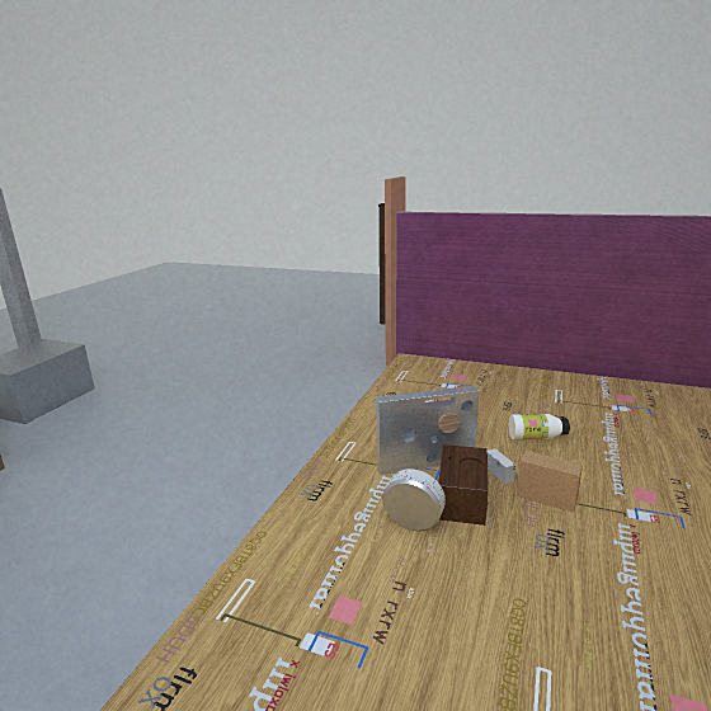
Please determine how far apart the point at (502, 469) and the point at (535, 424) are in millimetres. approx. 147 mm
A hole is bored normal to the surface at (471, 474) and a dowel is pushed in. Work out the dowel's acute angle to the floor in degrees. approx. 85°
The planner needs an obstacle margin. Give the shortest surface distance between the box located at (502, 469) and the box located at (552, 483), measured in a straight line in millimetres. approx. 15 mm
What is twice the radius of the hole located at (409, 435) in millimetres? approx. 25 mm
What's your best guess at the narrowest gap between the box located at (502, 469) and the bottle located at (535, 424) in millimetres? approx. 83 mm
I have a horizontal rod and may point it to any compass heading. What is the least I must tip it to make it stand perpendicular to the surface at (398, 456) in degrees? approx. 0°
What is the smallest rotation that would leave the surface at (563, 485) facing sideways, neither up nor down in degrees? approx. 0°
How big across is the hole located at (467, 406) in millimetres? approx. 21 mm
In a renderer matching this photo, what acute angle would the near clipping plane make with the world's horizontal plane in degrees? approx. 68°
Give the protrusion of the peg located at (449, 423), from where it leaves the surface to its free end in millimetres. approx. 6 mm
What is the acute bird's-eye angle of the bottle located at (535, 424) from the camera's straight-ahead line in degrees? approx. 88°
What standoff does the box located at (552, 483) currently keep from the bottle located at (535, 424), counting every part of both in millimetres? approx. 126 mm
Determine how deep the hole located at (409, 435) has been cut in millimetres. approx. 11 mm
